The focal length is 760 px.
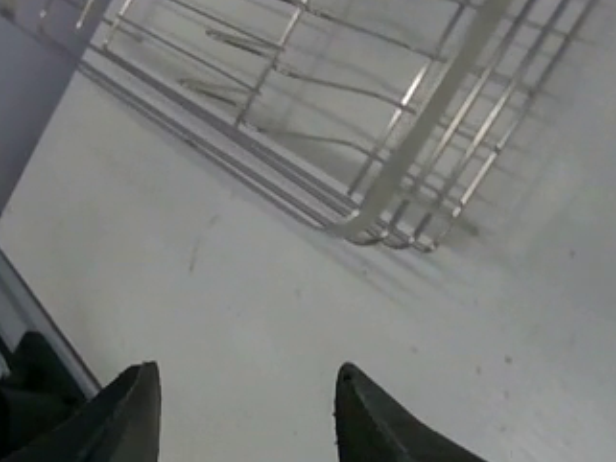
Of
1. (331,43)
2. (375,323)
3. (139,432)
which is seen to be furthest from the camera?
(331,43)

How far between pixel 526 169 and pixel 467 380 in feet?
0.352

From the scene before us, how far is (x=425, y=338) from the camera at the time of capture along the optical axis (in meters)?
0.388

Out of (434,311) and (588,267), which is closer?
(588,267)

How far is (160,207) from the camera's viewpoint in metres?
0.549

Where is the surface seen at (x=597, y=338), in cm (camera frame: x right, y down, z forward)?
(12.6, 4.7, 33.7)

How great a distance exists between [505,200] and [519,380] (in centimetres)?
8.9

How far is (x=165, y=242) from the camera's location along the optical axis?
535 mm

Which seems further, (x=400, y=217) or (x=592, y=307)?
(x=400, y=217)

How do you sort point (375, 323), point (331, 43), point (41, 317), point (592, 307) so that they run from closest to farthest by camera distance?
point (592, 307), point (375, 323), point (331, 43), point (41, 317)

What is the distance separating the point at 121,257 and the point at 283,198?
162 millimetres

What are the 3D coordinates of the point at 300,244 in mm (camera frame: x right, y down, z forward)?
(-5, 8, 457)

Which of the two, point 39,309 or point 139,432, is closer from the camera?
point 139,432

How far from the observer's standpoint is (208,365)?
0.476m

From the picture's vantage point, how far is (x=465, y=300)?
0.381 meters

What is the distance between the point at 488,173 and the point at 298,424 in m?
0.171

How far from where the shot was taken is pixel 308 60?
1.625ft

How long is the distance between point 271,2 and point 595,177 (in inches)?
10.56

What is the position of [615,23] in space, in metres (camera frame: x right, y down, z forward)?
(0.145, -0.098, 0.374)

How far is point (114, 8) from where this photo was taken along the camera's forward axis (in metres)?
0.661

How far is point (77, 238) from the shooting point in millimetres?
606

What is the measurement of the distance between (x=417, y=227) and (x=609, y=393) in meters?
0.129

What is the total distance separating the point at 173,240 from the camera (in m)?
0.531
